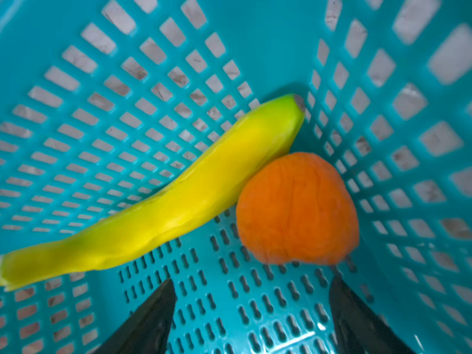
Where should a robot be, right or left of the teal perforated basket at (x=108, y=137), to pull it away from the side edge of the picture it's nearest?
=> right
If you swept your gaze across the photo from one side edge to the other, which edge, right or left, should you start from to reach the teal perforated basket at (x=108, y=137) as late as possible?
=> right
